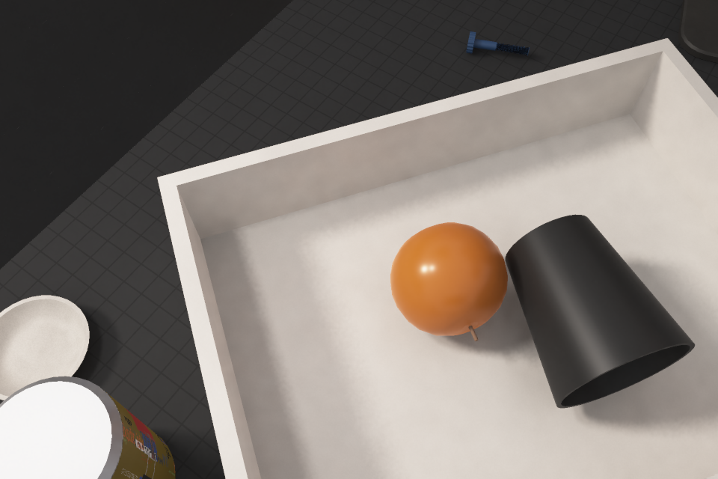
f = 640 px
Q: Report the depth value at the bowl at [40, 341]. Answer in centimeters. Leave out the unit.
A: 45.0
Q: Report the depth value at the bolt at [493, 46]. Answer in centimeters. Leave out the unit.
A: 58.2
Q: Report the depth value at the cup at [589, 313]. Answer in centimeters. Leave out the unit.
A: 37.1
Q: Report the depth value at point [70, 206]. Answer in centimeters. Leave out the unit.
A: 51.2
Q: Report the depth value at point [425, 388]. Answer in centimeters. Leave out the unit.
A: 43.2
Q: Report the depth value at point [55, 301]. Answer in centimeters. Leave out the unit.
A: 45.5
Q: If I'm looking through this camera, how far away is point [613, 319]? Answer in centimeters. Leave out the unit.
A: 36.5
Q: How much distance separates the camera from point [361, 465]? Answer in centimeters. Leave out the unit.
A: 40.7
